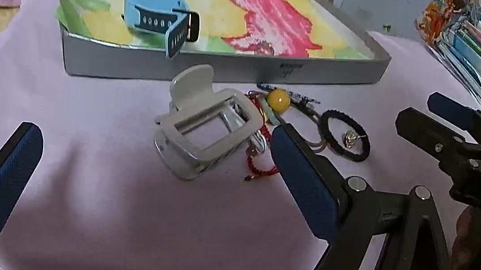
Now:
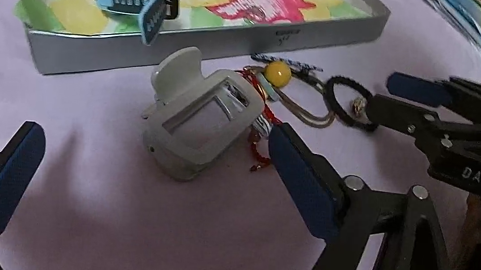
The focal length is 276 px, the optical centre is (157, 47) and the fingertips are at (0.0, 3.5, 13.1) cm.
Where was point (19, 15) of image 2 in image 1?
[59, 18]
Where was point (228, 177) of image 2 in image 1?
[226, 182]
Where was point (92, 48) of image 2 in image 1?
[119, 57]
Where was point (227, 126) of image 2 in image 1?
[229, 135]
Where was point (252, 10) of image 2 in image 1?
[262, 44]
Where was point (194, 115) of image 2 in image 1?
[200, 126]
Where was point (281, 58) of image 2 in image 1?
[283, 89]
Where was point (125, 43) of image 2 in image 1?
[149, 57]
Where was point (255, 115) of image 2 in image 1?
[255, 129]
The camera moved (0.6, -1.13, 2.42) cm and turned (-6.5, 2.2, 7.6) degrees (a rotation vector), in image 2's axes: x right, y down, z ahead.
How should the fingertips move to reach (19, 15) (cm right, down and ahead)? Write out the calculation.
Match in image 1: (59, 18)
Lens distortion: too large to triangulate
Depth ≈ 15.5 cm
Right of the camera ≈ -8.6 cm
Down from the camera ≈ -2.0 cm
From the fingertips = (right, down, depth) - fingertips = (-8.6, -2.0, 15.5) - (0.0, 3.5, 13.1) = (-8.6, -5.5, 2.4) cm
If I closed now, would that point be between the fingertips? no
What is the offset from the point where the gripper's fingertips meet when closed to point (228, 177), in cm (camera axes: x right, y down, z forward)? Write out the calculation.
Match in image 1: (226, 182)
Lens distortion: significant, but it mostly cancels in the depth
With the camera's turn undone = (226, 182) rotated by (6.5, -2.2, -7.6) degrees = (226, 135)
Parallax in y = 135 - 177 = -42 px
Pixels from centre = 135 - 47 = 88 px
Depth = (focal length * move down - pixels from centre * move ahead) / parallax = (276 * (-1.13) - 88 * 2.42) / (-42) = (-311.88 - 212.96) / (-42) = -524.84 / (-42) = 12.5 cm
Right of the camera ≈ 3.6 cm
Down from the camera ≈ 6.5 cm
From the fingertips = (right, down, depth) - fingertips = (3.6, 6.5, 12.5) - (0.0, 3.5, 13.1) = (3.6, 3.0, -0.6) cm
If I closed now, would that point be between the fingertips? no
